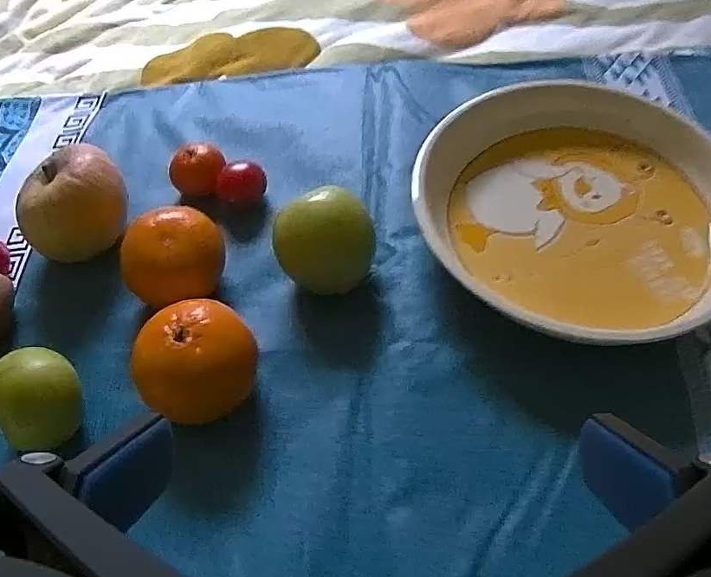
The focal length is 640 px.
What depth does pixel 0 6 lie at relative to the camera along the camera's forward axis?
101.0 cm

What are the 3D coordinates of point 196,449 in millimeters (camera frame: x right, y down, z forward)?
(-77, 78, 298)

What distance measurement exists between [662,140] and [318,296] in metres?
0.240

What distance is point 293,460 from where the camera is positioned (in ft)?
0.954

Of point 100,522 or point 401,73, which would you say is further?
point 401,73

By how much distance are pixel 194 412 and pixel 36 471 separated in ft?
0.674

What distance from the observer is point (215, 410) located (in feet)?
0.952

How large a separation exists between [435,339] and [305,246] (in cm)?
7.9

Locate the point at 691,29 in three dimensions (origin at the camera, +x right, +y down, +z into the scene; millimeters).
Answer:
(468, -359, 761)

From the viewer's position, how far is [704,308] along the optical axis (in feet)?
0.938

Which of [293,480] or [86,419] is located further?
[86,419]

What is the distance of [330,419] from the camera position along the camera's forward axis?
0.302m

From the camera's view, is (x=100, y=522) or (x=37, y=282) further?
(x=37, y=282)

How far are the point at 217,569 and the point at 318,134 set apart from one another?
0.288 m

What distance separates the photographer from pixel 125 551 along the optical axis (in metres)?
0.069

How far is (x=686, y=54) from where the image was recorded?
44.5 centimetres

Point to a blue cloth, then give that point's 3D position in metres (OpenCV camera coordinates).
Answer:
(417, 429), at (0.029, 0.065, 0.294)

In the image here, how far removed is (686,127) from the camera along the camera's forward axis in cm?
35.7
